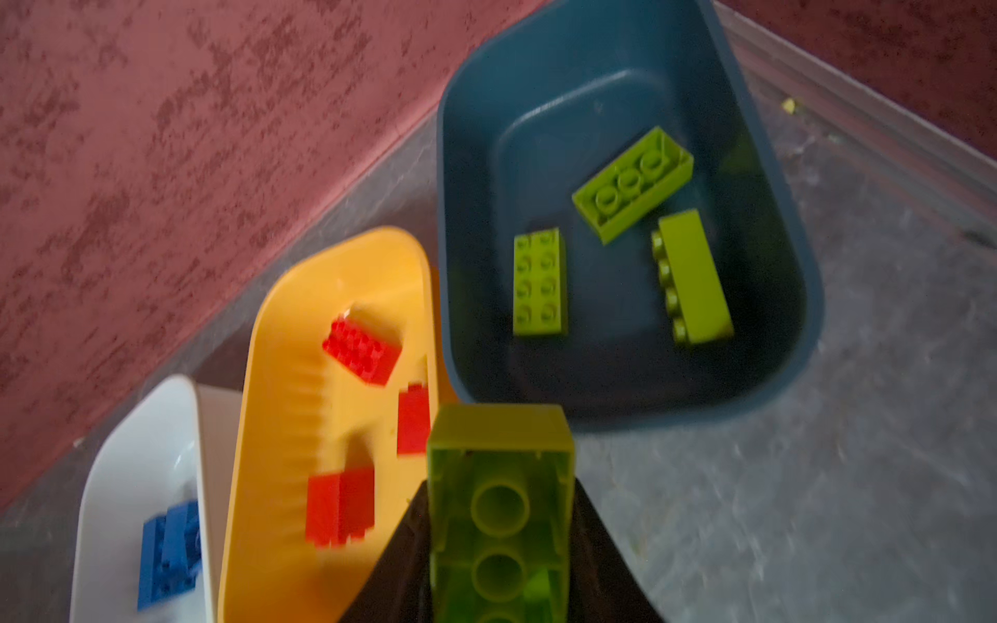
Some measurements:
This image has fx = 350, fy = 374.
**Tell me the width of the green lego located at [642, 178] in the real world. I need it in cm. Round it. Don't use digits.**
four centimetres

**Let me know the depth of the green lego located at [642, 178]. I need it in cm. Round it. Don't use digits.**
twenty-one centimetres

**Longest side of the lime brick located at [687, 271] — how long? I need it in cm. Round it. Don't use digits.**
six centimetres

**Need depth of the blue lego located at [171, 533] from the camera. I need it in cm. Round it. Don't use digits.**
twenty-nine centimetres

